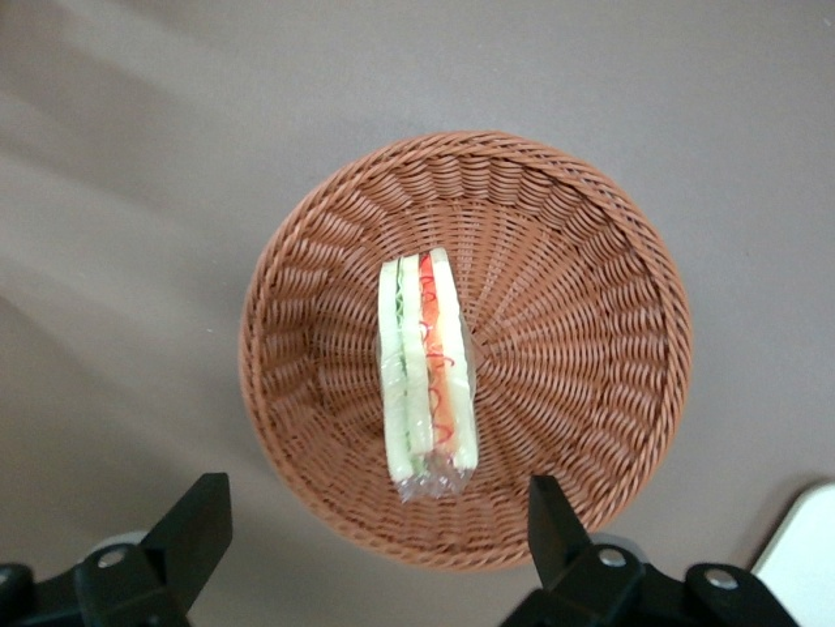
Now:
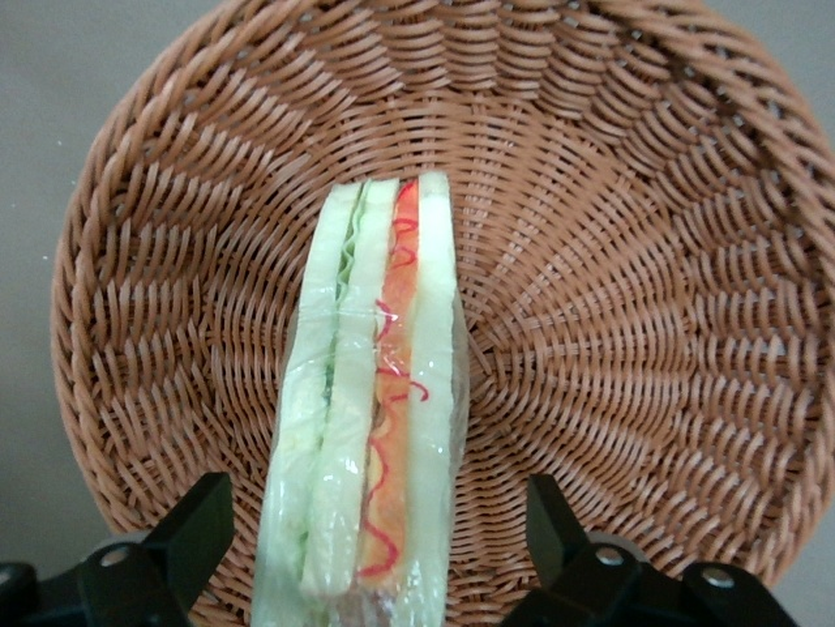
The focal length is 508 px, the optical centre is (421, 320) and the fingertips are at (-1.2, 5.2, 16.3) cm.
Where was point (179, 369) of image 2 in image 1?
[302, 383]
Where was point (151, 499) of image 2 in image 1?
[301, 460]
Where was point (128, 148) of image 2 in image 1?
[276, 264]
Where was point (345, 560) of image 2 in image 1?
[429, 437]
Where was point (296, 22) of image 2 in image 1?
[357, 186]
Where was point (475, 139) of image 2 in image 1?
[457, 224]
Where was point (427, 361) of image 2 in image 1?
[451, 346]
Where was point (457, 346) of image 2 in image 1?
[465, 338]
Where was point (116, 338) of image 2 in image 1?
[272, 367]
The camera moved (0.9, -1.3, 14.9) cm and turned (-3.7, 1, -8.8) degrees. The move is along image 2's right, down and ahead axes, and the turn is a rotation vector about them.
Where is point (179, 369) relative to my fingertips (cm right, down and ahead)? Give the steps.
Match in image 1: (302, 383)
Lens distortion: small
Without the rotation = (302, 383) rotated by (3.7, -1, 8.8) degrees = (287, 331)
Disparity in x = 287 - 179 = 108 px
Pixels from centre = 287 - 421 = -134 px
Depth = (focal length * move right - pixels from centre * move ahead) / disparity = (508 * 0.9 - (-134) * 14.9) / 108 = (457.2 - (-1996.6)) / 108 = 2453.8 / 108 = 22.7 cm
Right of the camera = (x - centre x) * depth / focal length = (179 - 421) * 22.7 / 508 = -10.8 cm
Down from the camera = (y - centre y) * depth / focal length = (369 - 320) * 22.7 / 508 = 2.2 cm
Offset = (right, down, depth) - fingertips = (-10.8, 2.2, 22.7) - (-1.2, 5.2, 16.3) = (-9.6, -3.0, 6.4) cm
Would the fingertips close on that exact spot? no
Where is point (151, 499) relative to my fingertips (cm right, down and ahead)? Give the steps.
Match in image 1: (301, 460)
Lens distortion: small
Without the rotation = (301, 460) rotated by (3.7, -1, 8.8) degrees = (276, 406)
Disparity in x = 276 - 151 = 125 px
Pixels from centre = 276 - 421 = -145 px
Depth = (focal length * move right - pixels from centre * move ahead) / disparity = (508 * 0.9 - (-145) * 14.9) / 125 = (457.2 - (-2160.5)) / 125 = 2617.7 / 125 = 20.9 cm
Right of the camera = (x - centre x) * depth / focal length = (151 - 421) * 20.9 / 508 = -11.1 cm
Down from the camera = (y - centre y) * depth / focal length = (499 - 320) * 20.9 / 508 = 7.4 cm
Offset = (right, down, depth) - fingertips = (-11.1, 7.4, 20.9) - (-1.2, 5.2, 16.3) = (-9.9, 2.2, 4.6) cm
Would the fingertips close on that exact spot? no
